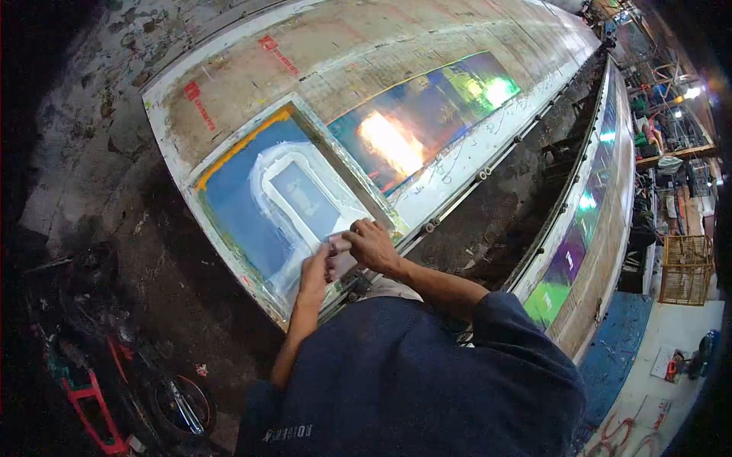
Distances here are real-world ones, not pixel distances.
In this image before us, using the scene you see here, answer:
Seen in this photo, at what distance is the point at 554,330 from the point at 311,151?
1.371 metres

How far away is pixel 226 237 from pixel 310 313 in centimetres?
33.4

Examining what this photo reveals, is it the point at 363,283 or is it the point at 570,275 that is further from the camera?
the point at 570,275

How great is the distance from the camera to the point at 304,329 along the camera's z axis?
43.0 cm

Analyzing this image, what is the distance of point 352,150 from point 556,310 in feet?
3.942

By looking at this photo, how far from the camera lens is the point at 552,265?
0.876 m

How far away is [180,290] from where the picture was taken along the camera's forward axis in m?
1.102

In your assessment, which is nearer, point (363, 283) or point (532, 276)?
point (363, 283)

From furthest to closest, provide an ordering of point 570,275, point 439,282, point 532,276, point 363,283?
point 570,275, point 532,276, point 363,283, point 439,282

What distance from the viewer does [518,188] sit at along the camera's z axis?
1.719m

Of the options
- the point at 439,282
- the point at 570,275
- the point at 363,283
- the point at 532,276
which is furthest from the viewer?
the point at 570,275

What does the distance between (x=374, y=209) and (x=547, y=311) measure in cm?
97.3

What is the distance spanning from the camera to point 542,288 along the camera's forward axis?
2.812ft

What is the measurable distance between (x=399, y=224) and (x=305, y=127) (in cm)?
40.4

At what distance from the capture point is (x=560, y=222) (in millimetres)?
878

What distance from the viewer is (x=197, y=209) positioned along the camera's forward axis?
52.1 cm

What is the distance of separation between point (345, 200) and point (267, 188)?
229 millimetres

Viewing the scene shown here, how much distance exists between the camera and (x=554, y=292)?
2.889 ft

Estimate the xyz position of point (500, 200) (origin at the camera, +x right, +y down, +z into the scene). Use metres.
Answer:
(1.023, -0.278, 1.691)

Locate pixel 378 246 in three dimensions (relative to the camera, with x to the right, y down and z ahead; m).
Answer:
(0.009, 0.024, 0.516)

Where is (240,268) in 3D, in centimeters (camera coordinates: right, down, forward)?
(-36.2, 9.2, 55.7)

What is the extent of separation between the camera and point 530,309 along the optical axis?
83.5cm

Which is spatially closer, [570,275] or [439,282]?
[439,282]
